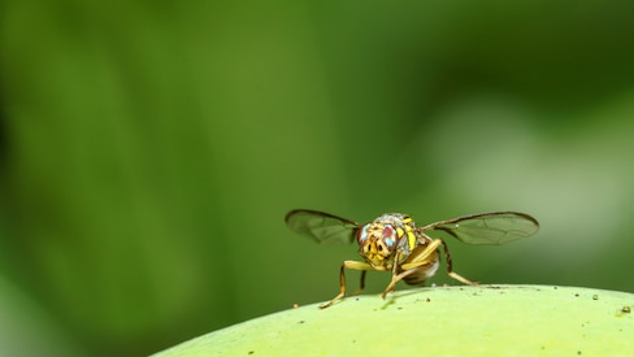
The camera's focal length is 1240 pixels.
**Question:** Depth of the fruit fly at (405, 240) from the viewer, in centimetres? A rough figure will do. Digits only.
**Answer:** 7

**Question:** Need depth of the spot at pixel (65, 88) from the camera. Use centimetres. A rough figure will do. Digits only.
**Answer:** 8

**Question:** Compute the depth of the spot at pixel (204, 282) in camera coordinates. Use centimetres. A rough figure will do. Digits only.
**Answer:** 8

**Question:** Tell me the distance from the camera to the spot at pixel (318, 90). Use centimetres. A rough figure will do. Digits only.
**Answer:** 8

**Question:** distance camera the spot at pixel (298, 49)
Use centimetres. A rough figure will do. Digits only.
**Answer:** 8

